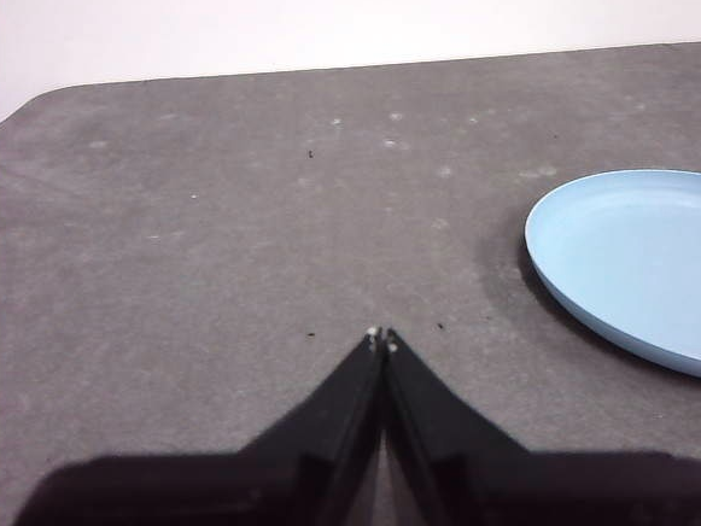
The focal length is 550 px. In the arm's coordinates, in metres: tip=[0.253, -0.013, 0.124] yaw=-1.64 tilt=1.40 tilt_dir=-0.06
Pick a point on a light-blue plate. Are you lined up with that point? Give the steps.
Light-blue plate: pixel (647, 253)
Going straight down, the gripper lands: below the picture
Error right in the picture ≈ 0.165 m
Error up in the picture ≈ 0.197 m
Picture right, in the arm's axes = (cos(yaw), sin(yaw)) = (cos(-1.64), sin(-1.64)) = (-0.069, -0.998)
Picture up, in the arm's axes = (-sin(yaw), cos(yaw)) = (0.998, -0.069)
Move = error right × picture right + error up × picture up = 0.165 × (-0.069, -0.998) + 0.197 × (0.998, -0.069) = (0.185, -0.178) m
Goal = tip + move = (0.253, -0.013) + (0.185, -0.178) = (0.438, -0.191) m
Distance to move = √(0.185² + (-0.178)²) = 0.257 m
Lined up (within 0.02 m)? 0.257 ≥ 0.02, so no
